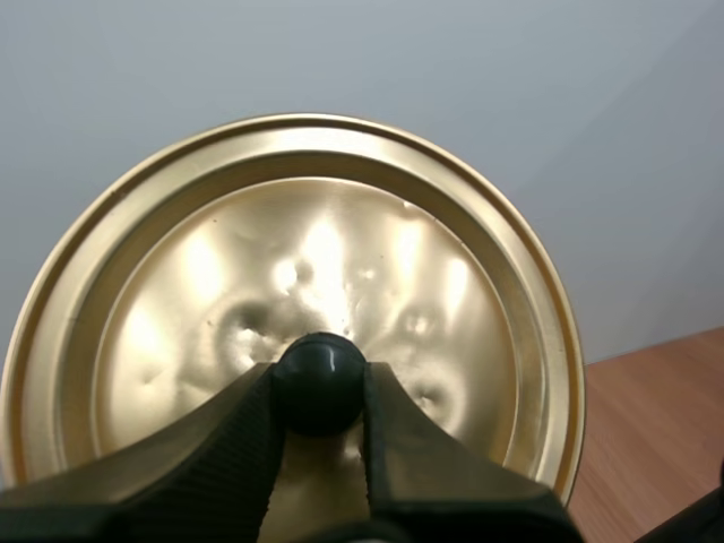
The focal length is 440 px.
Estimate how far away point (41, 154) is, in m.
0.336
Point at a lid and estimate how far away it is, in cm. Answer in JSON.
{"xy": [267, 231], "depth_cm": 15.5}
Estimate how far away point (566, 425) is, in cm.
14.3
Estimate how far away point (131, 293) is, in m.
0.145
